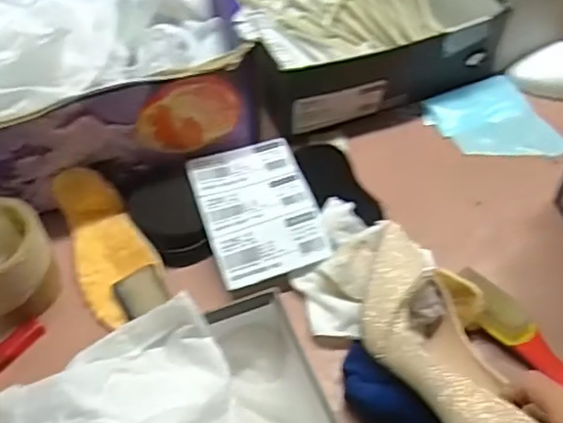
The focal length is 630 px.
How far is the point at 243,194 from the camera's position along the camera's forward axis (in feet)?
2.02

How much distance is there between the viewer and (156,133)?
636 mm

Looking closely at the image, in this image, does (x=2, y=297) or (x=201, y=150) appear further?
(x=201, y=150)

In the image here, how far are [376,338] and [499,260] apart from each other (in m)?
0.20

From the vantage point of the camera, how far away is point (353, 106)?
27.18 inches

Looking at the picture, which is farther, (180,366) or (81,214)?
(81,214)

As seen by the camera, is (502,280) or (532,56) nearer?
(502,280)

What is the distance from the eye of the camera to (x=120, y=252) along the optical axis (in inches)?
23.56

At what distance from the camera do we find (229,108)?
1.999 feet

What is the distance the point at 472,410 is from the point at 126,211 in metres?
0.38

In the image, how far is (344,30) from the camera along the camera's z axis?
2.614ft

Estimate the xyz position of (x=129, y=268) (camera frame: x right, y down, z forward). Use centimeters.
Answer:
(-14.6, 5.4, 59.2)

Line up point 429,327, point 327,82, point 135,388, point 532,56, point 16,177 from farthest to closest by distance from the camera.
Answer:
point 532,56 → point 327,82 → point 16,177 → point 429,327 → point 135,388

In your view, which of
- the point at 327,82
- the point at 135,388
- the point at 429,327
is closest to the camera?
the point at 135,388

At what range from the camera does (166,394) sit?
16.92 inches

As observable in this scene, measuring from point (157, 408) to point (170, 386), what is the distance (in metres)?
0.03

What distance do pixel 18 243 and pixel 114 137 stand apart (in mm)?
132

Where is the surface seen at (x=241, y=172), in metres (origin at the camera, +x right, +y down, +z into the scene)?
(-0.042, -0.038, 0.635)

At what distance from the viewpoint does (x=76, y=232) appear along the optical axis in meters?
0.62

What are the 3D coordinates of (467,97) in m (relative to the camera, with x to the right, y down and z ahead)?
(0.207, -0.126, 0.741)

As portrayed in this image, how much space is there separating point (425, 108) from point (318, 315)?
0.945 ft

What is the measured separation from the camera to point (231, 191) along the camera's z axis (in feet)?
2.03

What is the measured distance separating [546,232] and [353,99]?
0.762 ft
